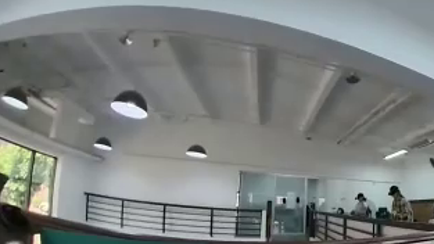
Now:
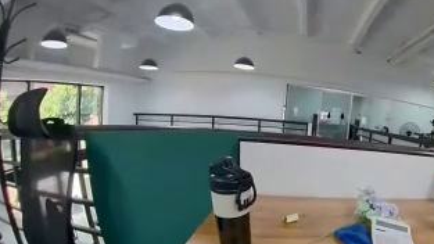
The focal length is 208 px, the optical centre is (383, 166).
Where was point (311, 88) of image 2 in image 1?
[264, 173]
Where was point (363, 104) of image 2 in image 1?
[318, 186]
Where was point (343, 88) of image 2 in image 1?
[296, 172]
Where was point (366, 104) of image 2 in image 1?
[321, 185]
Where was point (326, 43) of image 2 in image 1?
[277, 130]
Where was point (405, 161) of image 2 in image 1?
out of view
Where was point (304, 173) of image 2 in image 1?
out of view
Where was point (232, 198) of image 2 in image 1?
out of view
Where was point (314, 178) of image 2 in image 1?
out of view
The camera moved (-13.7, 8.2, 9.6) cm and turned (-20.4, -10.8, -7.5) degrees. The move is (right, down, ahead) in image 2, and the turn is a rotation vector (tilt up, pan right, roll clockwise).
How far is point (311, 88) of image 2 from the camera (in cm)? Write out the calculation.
In image 1: (264, 173)
Lens distortion: too large to triangulate
Depth by eye ≈ 541.7 cm
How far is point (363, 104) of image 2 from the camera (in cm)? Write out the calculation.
In image 1: (318, 186)
Lens distortion: small
Corrected for the turn = (318, 186) rotated by (20.4, 10.8, 7.5) degrees = (361, 105)
Disparity in x = 361 - 363 = -2 px, too small to triangulate
Depth by eye ≈ 589.7 cm
